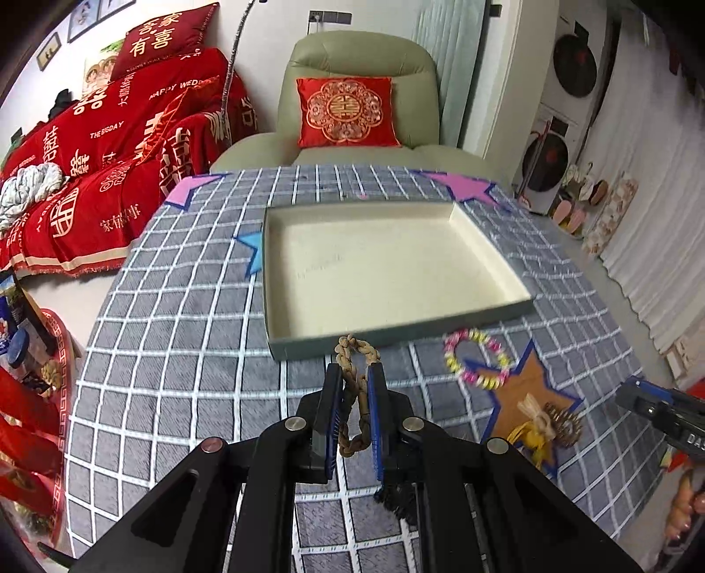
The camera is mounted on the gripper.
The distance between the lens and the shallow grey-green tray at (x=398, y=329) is 0.229 metres.
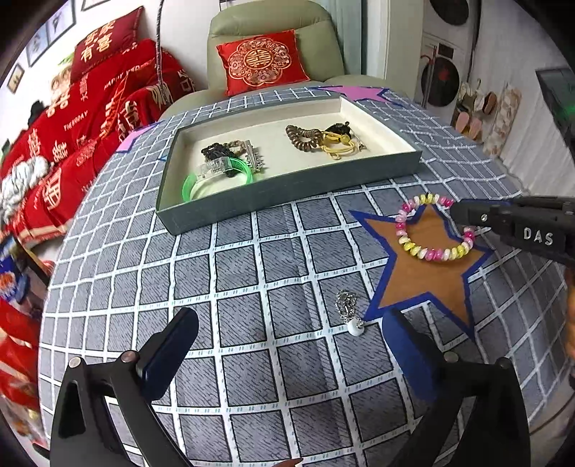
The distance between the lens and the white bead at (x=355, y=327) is 0.143 metres.
